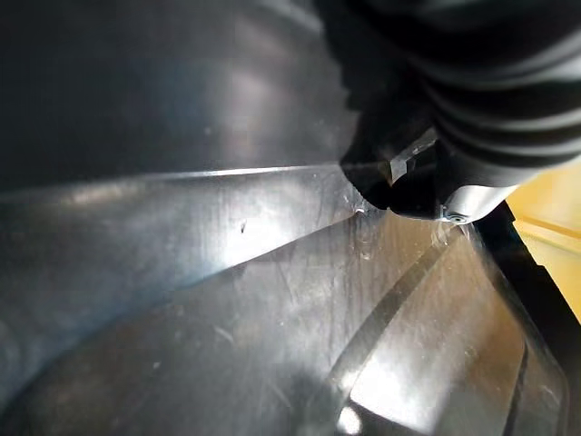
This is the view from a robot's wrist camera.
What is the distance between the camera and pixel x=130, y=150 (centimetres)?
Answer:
4.7 cm from the camera.
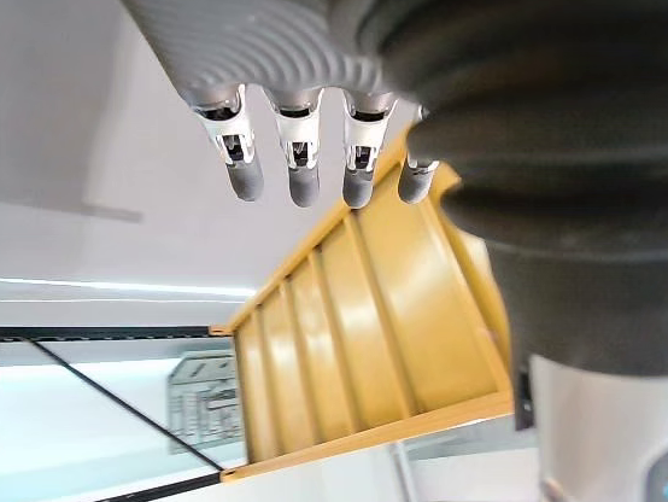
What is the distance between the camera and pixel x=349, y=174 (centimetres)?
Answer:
17.5 cm from the camera.
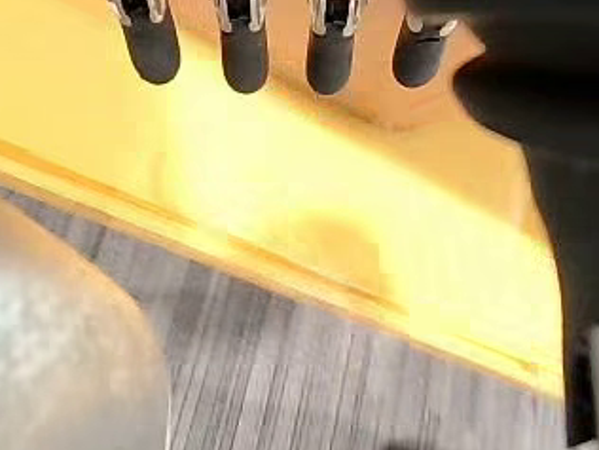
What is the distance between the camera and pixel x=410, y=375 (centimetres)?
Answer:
74.6 cm from the camera.
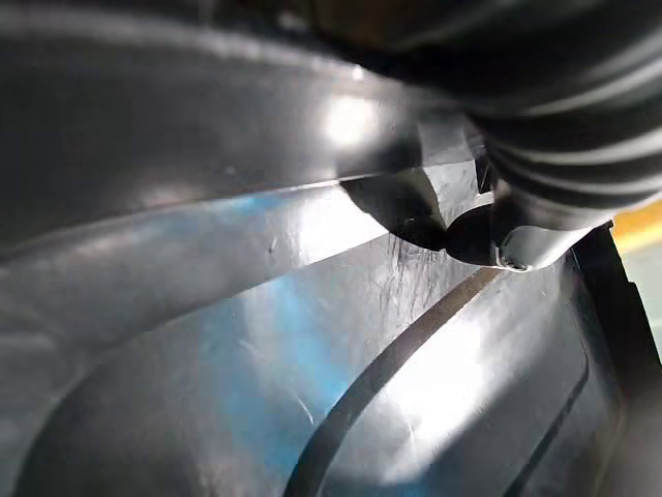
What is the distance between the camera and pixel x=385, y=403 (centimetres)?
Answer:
8.8 cm from the camera.
